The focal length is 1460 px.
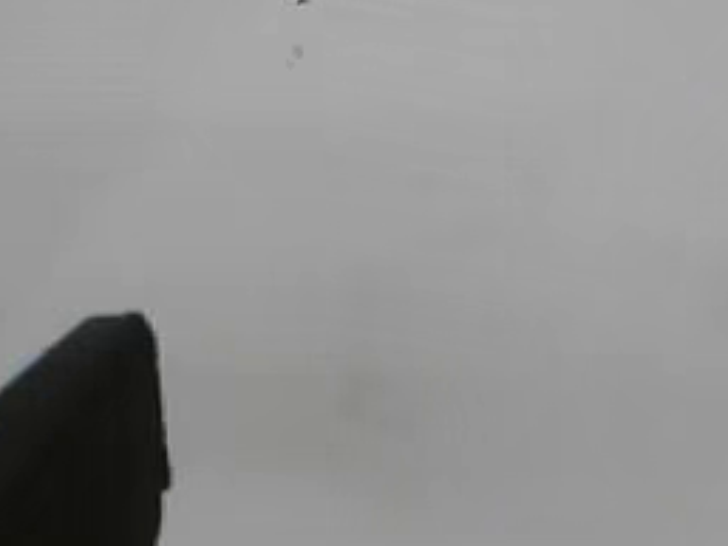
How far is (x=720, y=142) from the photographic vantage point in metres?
0.39

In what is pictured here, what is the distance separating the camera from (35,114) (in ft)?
1.41

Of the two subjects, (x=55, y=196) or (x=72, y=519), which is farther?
(x=55, y=196)

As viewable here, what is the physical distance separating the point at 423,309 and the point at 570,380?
4.3 centimetres

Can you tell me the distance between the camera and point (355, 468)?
1.193ft

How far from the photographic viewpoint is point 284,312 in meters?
0.39

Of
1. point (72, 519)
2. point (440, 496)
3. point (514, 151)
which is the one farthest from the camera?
point (514, 151)

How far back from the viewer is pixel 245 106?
0.42 m

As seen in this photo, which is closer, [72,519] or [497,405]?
[72,519]

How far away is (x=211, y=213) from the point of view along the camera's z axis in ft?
1.33

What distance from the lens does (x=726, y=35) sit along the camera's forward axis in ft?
1.35

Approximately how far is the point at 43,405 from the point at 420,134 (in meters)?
0.31

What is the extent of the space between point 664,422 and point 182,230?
0.453 feet

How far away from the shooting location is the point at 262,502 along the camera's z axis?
36.3cm

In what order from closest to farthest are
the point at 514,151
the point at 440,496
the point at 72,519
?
the point at 72,519 → the point at 440,496 → the point at 514,151

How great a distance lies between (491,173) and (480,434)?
75 millimetres

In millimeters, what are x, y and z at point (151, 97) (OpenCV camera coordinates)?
(-61, -51, 427)

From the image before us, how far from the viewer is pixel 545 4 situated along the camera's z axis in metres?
0.43

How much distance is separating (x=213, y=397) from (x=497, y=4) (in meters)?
0.14

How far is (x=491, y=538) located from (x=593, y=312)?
0.06 metres

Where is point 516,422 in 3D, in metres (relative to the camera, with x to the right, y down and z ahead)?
(0.038, 0.037, 0.363)

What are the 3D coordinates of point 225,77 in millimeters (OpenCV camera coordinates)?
(-40, -57, 427)
